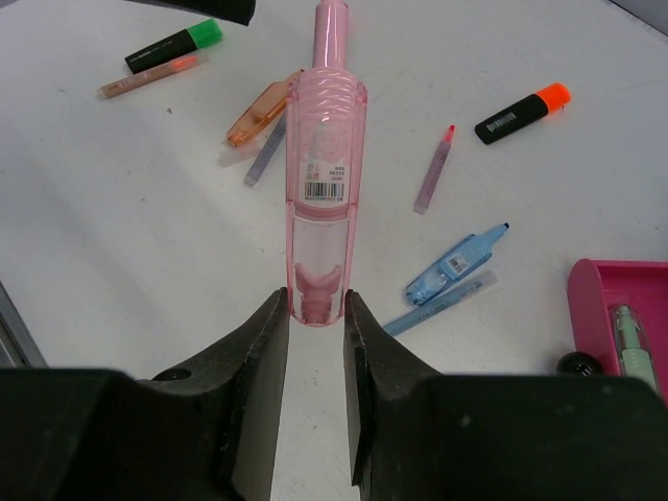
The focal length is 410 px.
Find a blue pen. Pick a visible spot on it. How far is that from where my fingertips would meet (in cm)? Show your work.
Where the fingertips would meet: pixel (316, 302), depth ≈ 14.9 cm
Blue pen: pixel (472, 253), depth ≈ 34.8 cm
Forward = object depth - fingertip depth = 34.8 - 14.9 = 19.9 cm
Right of the fingertips ≈ 12.4 cm
Down from the fingertips ≈ -2.0 cm
Straight-line distance = √(forward² + right² + down²) = √(19.9² + 12.4² + (-2.0)²) = 23.5 cm
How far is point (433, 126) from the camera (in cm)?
41.3
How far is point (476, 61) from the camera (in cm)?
44.8
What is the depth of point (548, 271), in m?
0.357
